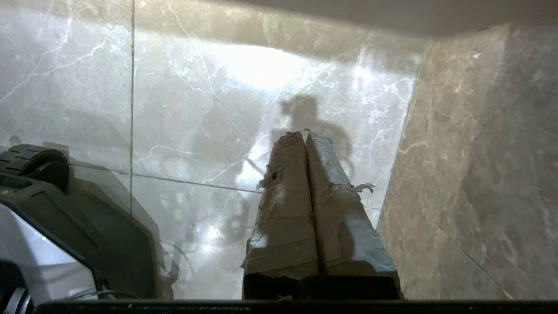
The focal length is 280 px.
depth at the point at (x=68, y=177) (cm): 57.5
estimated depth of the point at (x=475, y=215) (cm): 34.6
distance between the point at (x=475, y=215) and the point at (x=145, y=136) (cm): 56.3
